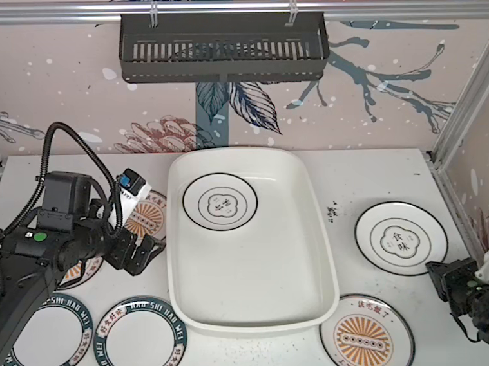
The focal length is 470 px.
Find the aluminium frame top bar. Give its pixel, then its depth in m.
(449, 8), 0.940 m
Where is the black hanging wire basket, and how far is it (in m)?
(153, 48), 0.956 m
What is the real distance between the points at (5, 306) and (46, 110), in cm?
76.6
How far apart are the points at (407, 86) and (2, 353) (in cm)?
103.6
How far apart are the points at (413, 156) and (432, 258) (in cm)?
39.0
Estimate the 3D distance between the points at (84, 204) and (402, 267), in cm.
64.3
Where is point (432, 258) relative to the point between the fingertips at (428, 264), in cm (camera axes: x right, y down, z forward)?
1.3, -1.2, 0.7
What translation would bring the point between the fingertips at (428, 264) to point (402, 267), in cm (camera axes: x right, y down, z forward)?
-4.9, 0.6, 0.4
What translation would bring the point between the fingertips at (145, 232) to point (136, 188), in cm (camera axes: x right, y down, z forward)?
-0.2, -7.6, -11.5
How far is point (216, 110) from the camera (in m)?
1.180
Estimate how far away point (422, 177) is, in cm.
120.4
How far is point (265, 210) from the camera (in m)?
1.109
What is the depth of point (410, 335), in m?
0.906
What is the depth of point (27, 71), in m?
1.077
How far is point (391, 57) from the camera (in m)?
1.059
